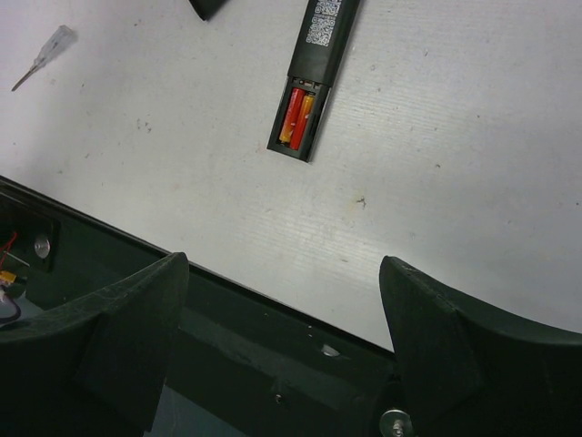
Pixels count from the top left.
Prompt: how far forward along the gripper's pointing direction is the red battery at (x=297, y=93) relative to the finger tips
[centimetres] Roughly is fine.
Response: 17 cm

Prompt: What lateral offset do the fingertips have to make up to be aligned with the red battery at (x=297, y=93), in centimetres? Roughly is fine.
Response: 1 cm to the right

